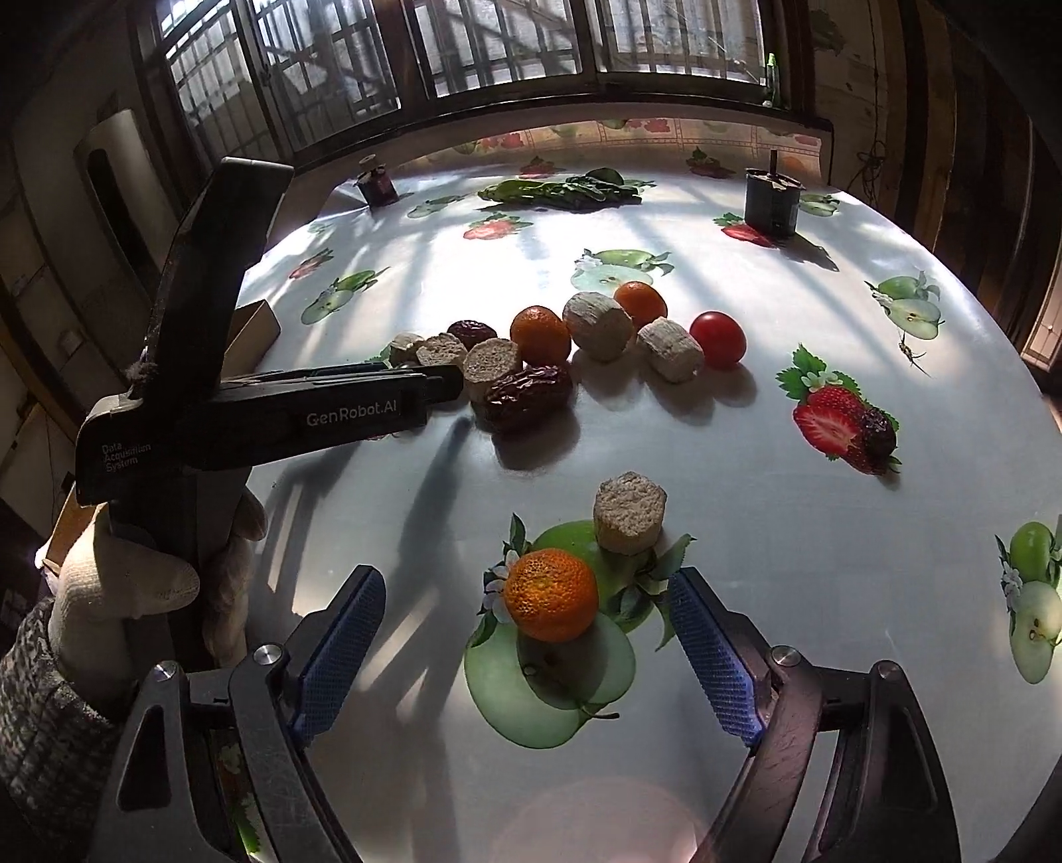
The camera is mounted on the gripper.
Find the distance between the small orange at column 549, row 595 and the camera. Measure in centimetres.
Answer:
around 12.1 cm
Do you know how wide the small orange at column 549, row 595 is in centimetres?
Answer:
around 3.0 cm
